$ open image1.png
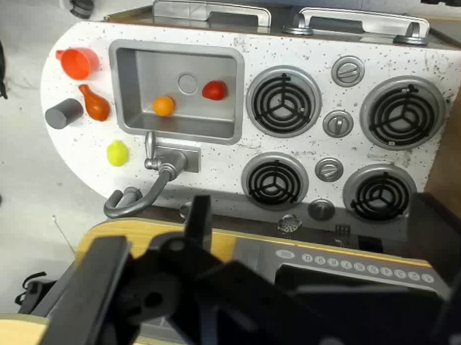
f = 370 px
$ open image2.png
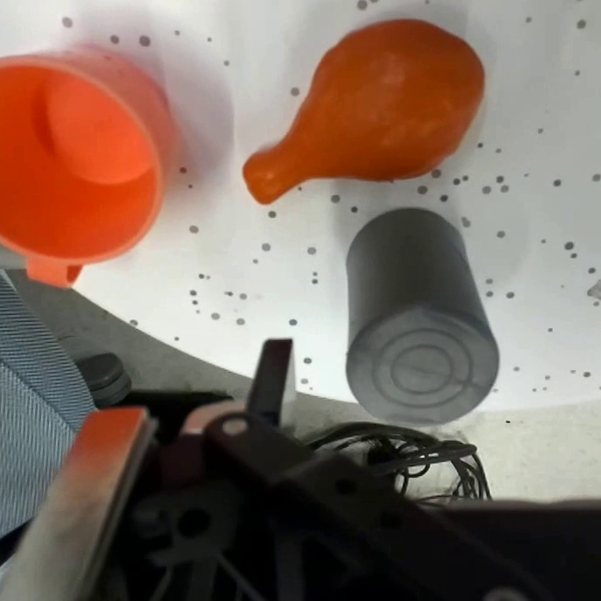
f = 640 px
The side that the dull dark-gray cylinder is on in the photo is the right.
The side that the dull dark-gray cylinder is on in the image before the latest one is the left.
